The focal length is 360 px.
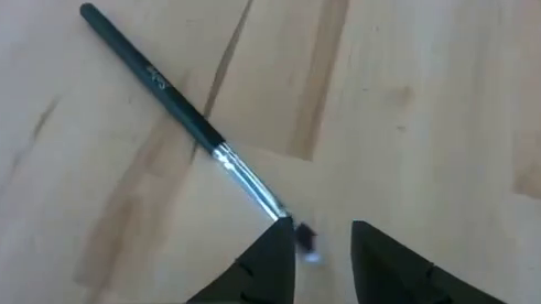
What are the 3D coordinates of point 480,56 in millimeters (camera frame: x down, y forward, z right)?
(-47, 171, 104)

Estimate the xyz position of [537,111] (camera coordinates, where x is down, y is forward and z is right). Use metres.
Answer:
(-0.020, 0.163, 0.128)

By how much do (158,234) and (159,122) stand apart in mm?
43

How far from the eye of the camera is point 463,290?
0.061m

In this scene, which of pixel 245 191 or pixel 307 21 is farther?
pixel 307 21

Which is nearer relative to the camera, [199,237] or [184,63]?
[199,237]

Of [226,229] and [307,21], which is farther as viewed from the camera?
[307,21]

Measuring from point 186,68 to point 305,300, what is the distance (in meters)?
0.103

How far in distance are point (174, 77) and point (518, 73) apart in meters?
0.163

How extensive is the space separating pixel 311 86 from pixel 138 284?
102 millimetres

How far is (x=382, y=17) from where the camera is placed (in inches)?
6.84

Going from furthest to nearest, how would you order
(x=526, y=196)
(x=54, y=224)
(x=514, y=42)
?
(x=514, y=42)
(x=526, y=196)
(x=54, y=224)

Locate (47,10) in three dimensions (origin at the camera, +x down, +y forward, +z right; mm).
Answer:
(-58, 156, -91)

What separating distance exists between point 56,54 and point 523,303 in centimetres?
20.9

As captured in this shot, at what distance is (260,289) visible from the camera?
64 millimetres

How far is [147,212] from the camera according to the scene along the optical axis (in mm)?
129

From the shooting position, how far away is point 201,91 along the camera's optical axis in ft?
0.488

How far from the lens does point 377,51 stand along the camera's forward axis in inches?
6.52

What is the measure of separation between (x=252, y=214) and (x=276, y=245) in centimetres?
4.9

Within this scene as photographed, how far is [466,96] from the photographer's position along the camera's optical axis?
0.162 m

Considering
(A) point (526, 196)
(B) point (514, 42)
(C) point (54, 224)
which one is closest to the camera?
(C) point (54, 224)

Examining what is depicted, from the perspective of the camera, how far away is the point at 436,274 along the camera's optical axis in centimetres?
6.8

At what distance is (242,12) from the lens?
16.5 cm
